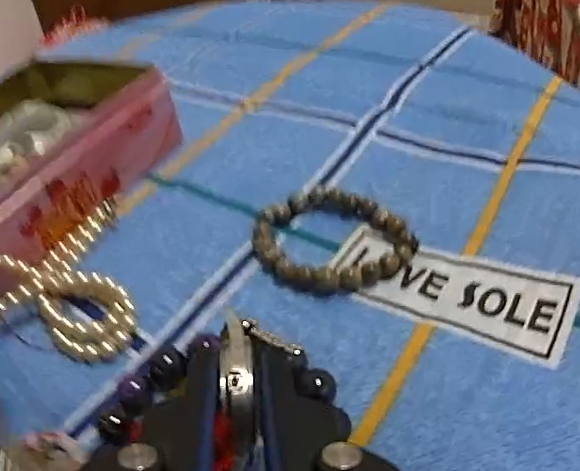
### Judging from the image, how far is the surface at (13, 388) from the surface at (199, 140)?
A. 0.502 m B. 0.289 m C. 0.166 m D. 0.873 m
C.

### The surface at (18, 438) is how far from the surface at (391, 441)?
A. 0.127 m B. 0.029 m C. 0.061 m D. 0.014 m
A.

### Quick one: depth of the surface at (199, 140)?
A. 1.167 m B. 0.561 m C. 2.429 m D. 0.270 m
D.

